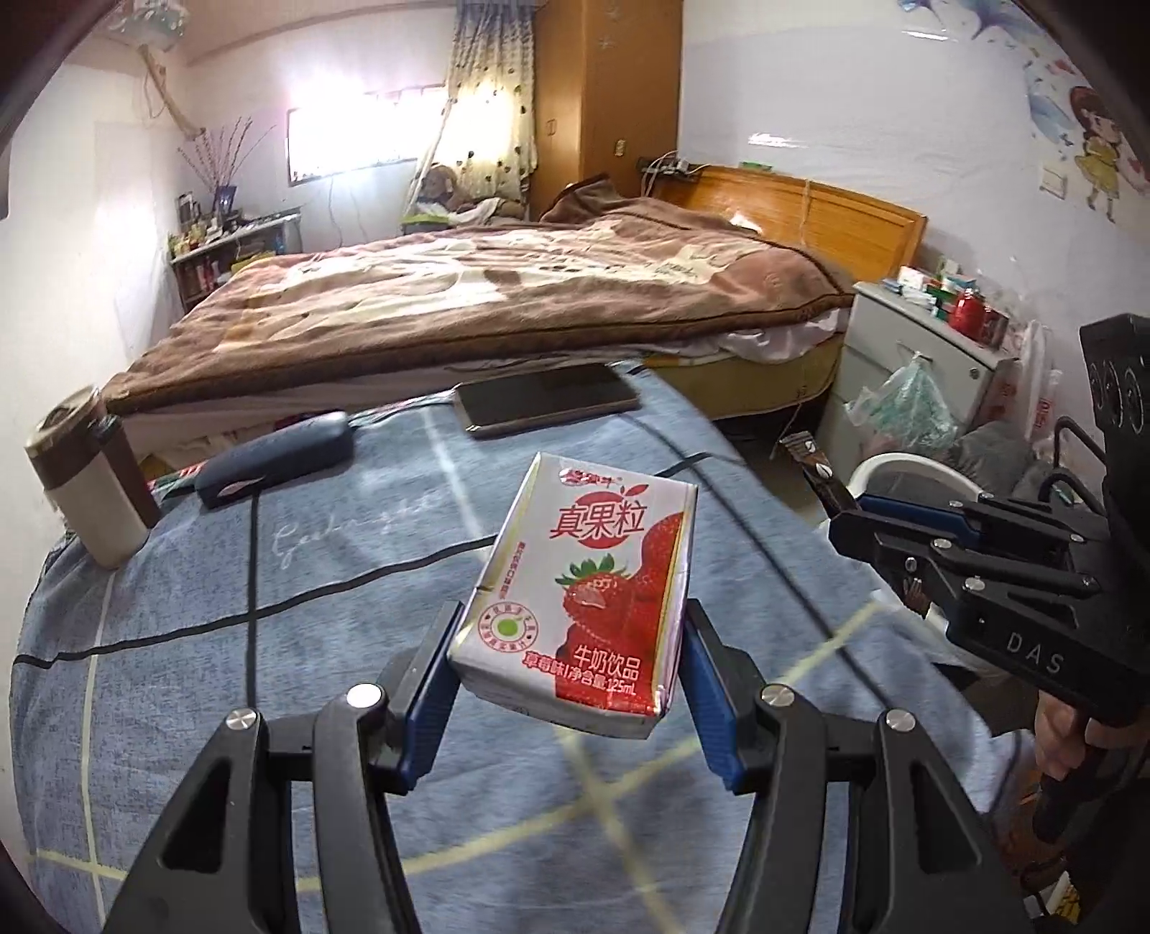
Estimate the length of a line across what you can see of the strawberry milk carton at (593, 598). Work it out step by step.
Physical span ~ 5.0 cm
Edges: (481, 575), (681, 616)
Span in pixels = sqrt((681 - 481)**2 + (616 - 575)**2) = 204 px
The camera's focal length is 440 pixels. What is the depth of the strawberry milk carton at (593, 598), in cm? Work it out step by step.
Depth = focal length * physical span / span in pixels = 440 * 5.0 / 204 = 10.8 cm
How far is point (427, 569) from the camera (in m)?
0.244
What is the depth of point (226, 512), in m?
0.266
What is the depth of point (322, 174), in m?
1.750
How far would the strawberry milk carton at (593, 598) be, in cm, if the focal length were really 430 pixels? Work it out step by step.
Depth = focal length * physical span / span in pixels = 430 * 5.0 / 204 = 10.5 cm
